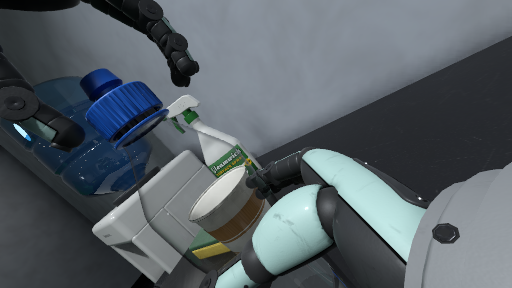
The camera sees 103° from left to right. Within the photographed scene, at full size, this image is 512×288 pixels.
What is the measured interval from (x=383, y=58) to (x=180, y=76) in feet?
1.343

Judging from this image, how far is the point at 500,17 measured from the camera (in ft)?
1.015

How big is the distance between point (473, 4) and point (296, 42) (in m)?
0.276

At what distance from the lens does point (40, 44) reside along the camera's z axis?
84.9 centimetres

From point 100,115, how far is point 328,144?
0.383m

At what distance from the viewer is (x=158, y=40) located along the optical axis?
0.412ft

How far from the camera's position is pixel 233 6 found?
45.7 centimetres

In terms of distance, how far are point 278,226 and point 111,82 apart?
0.355 feet

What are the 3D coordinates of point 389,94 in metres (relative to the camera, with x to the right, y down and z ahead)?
(0.266, -0.098, 0.411)

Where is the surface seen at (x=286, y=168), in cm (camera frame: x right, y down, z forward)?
(2.0, 1.6, 13.3)

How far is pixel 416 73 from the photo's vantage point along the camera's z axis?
389 mm

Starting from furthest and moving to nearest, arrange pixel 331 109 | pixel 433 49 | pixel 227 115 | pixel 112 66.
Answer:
pixel 112 66, pixel 227 115, pixel 331 109, pixel 433 49

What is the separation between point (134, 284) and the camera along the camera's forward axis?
2.501 meters

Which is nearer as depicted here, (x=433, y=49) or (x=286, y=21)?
(x=433, y=49)

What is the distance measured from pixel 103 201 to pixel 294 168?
7.068ft

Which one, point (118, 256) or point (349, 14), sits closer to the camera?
point (349, 14)

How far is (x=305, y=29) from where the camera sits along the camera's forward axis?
0.424m

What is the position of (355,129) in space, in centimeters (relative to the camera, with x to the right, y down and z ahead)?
(18.7, -2.7, 38.9)

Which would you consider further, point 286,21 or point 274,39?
point 274,39

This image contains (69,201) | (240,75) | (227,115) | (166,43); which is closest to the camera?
(166,43)

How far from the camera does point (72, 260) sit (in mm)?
2236

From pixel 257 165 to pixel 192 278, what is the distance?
270 mm

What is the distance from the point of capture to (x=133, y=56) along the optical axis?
66.8cm
